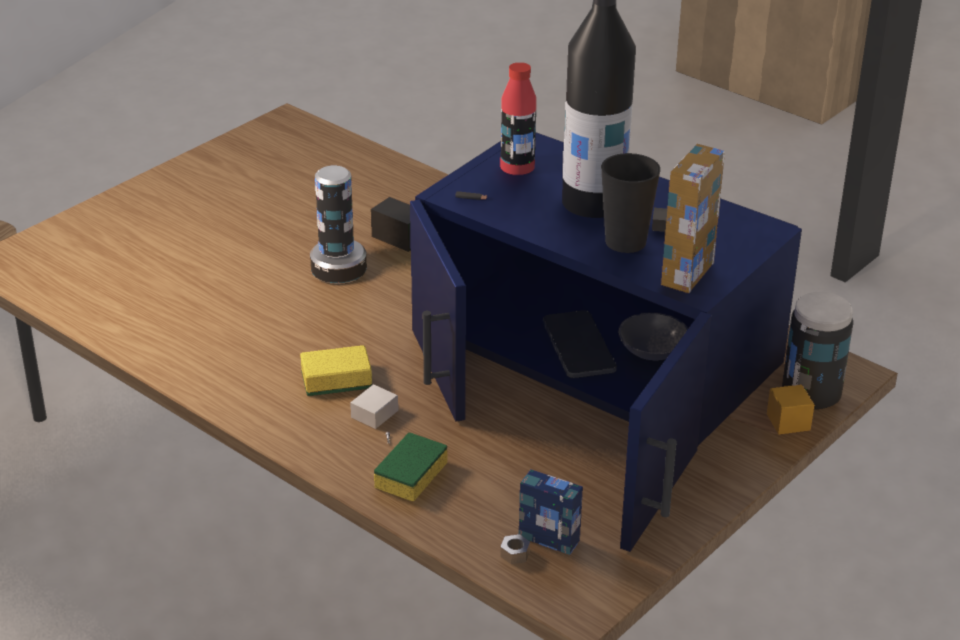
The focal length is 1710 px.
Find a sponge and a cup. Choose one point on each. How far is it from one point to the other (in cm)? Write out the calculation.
Sponge: pixel (410, 466), depth ≈ 217.2 cm
Cup: pixel (628, 199), depth ≈ 217.6 cm
Gap in the image plane ≈ 43.9 cm
Depth gap = 217.6 - 217.2 = 0.4 cm
Distance = √(gap in the image plane² + depth gap²) = √(43.9² + 0.4²) = 43.9 cm
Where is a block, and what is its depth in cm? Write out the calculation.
Pixel: (392, 223)
Opposite edges: (391, 197), (391, 244)
Apparent size = 244 - 197 = 47 px
Actual size ≈ 7.5 cm
Distance = focal length × actual size / apparent size = 1710 × 7.5 / 47 = 272.9 cm
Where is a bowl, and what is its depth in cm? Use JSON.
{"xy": [651, 335], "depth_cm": 242.4}
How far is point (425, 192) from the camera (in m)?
2.354
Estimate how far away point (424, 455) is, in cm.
219.0
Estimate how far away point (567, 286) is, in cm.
253.5
